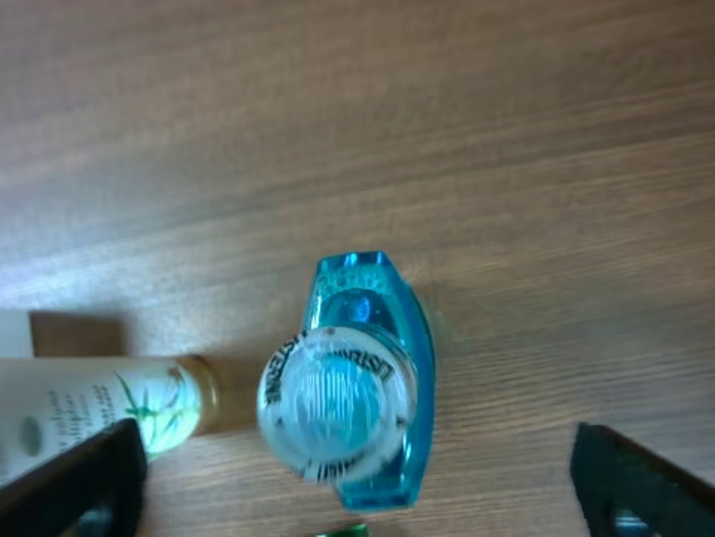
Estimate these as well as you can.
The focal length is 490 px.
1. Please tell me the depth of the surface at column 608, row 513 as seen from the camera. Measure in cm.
Looks like 8.3 cm.
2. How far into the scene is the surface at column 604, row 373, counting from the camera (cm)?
Depth: 25.0 cm.
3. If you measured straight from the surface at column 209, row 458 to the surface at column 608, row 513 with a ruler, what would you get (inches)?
Somewhere around 9.5 in.
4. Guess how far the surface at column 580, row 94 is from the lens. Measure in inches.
It's 10.6 in away.
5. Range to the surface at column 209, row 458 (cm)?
I'd estimate 27.7 cm.
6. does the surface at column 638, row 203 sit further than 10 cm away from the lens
Yes
